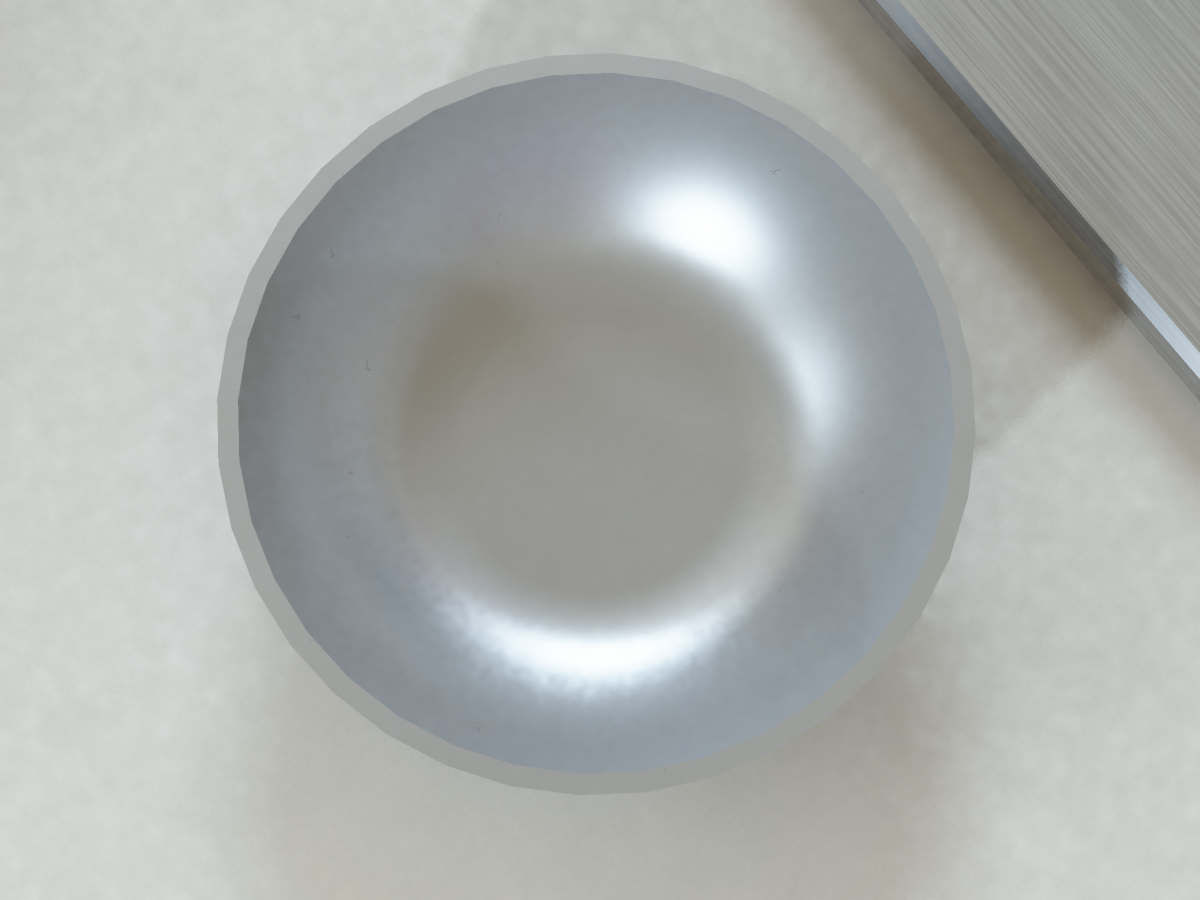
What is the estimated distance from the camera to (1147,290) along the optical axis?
49.3cm

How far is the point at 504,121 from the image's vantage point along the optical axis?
0.49 meters

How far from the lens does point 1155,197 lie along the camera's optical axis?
49.5cm

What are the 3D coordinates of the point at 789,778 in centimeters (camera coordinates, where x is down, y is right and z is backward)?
(4.9, 2.8, -49.0)

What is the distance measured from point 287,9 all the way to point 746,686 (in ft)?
0.43

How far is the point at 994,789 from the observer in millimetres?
490

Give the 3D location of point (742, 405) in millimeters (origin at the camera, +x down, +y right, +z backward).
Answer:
(-7, 22, -498)

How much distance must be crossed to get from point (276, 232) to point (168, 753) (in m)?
0.08

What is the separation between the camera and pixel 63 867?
1.602 ft

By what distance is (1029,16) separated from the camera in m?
0.50

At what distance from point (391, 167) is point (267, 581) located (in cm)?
6.5

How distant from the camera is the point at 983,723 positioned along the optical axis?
0.49 meters

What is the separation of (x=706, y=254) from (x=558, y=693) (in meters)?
0.07

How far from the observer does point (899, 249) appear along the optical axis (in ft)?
1.56

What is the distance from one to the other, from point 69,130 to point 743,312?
0.11m

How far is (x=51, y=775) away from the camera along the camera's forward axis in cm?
49.1

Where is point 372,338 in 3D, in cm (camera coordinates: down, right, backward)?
(-1.7, -3.4, -49.4)

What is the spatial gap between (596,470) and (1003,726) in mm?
72
